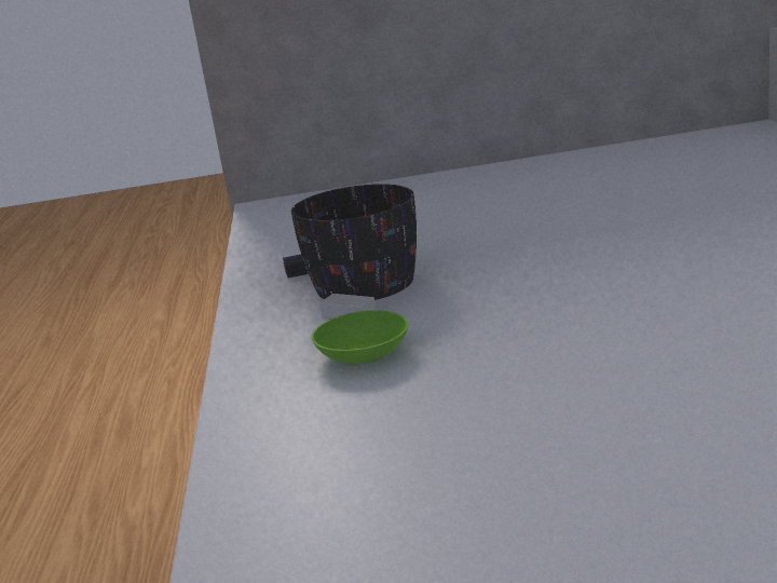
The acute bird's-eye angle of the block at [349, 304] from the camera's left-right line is 31°.
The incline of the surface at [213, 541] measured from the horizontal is 0°.
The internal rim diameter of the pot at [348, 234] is 0.159 m.
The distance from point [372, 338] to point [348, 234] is 0.153 m.
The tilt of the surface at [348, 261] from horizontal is 83°.
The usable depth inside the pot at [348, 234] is 0.113 m.
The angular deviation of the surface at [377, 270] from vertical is 10°.
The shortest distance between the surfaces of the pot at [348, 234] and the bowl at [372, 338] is 0.099 m.
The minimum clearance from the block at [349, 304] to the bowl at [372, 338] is 0.038 m.
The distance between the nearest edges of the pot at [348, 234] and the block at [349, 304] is 0.014 m.
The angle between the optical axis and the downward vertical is 69°.
